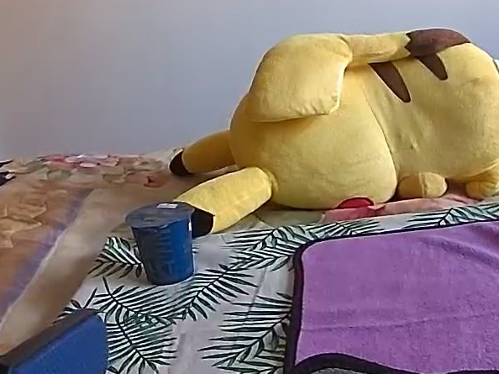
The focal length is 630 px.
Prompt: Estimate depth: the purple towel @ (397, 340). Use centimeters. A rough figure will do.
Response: 45 centimeters.

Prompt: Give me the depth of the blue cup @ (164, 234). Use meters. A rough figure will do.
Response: 0.58 meters.

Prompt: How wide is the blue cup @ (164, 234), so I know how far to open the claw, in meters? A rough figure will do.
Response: 0.06 meters.

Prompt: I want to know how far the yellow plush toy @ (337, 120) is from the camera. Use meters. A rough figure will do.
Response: 0.77 meters.

